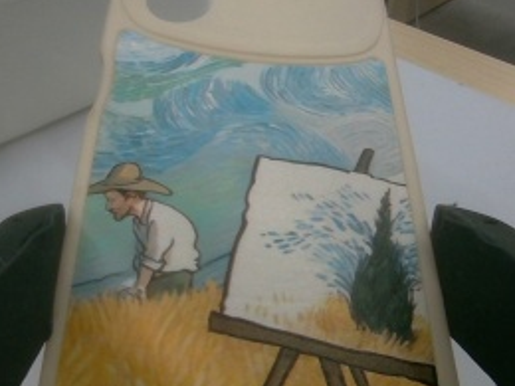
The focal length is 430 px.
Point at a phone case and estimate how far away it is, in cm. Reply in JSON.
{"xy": [250, 313], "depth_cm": 7.2}
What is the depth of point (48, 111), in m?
0.294
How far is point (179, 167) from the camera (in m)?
0.084
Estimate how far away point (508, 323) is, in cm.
6.8
